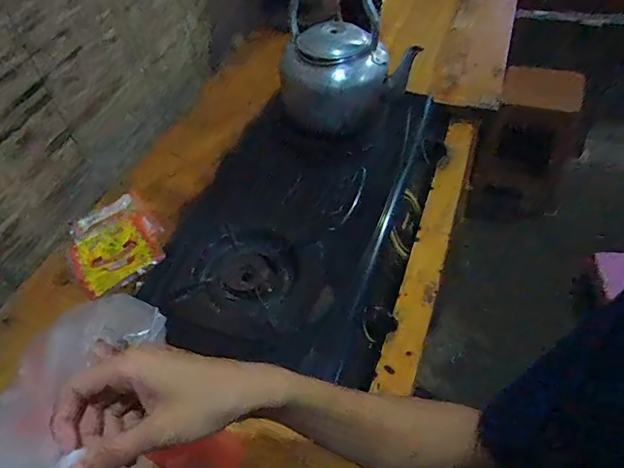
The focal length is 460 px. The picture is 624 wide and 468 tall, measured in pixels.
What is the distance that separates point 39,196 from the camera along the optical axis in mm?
802

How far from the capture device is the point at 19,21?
0.709m

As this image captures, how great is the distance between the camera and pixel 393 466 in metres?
0.359

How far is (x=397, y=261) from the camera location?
2.608ft

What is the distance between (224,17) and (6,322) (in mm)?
1016

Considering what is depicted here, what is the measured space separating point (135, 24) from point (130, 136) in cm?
22.9

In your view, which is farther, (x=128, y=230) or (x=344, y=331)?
(x=128, y=230)

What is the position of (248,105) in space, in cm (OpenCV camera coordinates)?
(-14.9, -30.0, 107.5)

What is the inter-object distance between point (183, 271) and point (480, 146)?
2.366ft

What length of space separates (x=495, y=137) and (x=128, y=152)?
828 mm

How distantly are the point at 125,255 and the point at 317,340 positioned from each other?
0.368 meters

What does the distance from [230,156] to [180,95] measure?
236 mm

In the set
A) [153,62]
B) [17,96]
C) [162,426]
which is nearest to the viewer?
[162,426]

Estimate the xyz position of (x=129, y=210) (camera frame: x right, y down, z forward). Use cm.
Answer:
(-34.6, -4.4, 87.3)

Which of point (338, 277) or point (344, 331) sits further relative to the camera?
point (338, 277)

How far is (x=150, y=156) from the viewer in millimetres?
1005

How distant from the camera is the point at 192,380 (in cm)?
31.8

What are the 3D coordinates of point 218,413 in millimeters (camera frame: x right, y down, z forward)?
(-64, 123, 316)

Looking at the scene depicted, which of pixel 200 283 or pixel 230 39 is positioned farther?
pixel 230 39

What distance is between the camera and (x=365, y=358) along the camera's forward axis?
653mm

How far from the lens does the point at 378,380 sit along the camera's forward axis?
0.642m

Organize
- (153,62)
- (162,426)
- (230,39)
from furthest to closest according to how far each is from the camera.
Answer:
(230,39)
(153,62)
(162,426)

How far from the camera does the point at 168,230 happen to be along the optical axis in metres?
0.797
